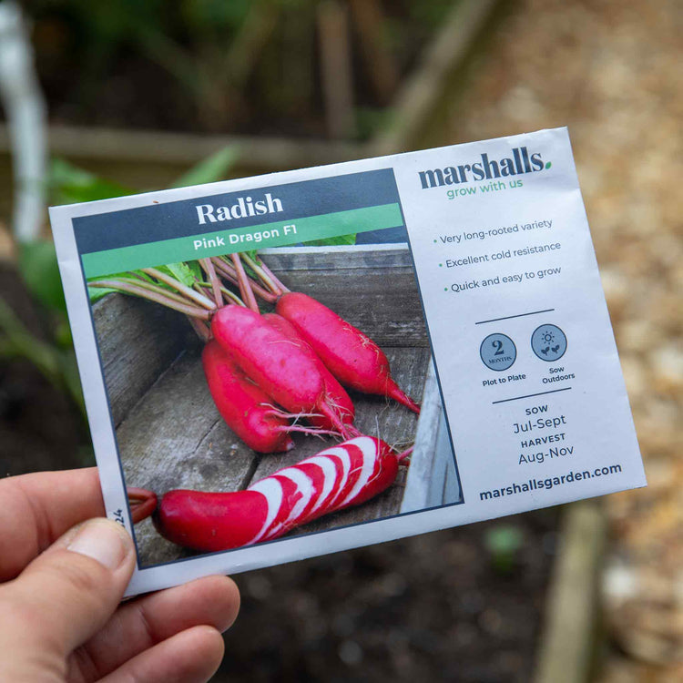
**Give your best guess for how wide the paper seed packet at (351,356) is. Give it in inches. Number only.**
6.0

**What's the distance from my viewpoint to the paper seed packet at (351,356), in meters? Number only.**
0.305

